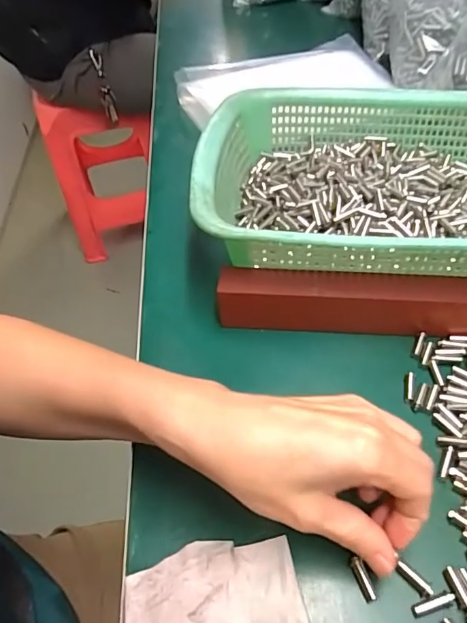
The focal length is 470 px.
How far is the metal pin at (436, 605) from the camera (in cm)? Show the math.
Opposite edges: (412, 613), (455, 597)
Real size ≈ 2.3 cm
Apparent size = sqrt((455 - 412)^2 + (613 - 597)^2) = 46 px
Distance from the camera = focal length * real size / apparent size = 470 * 2.3 / 46 = 23.5 cm
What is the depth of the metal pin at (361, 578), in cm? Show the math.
Opposite edges: (353, 555), (374, 601)
Real size ≈ 2.5 cm
Apparent size = sqrt((374 - 353)^2 + (601 - 555)^2) = 51 px
Distance from the camera = focal length * real size / apparent size = 470 * 2.5 / 51 = 23.0 cm
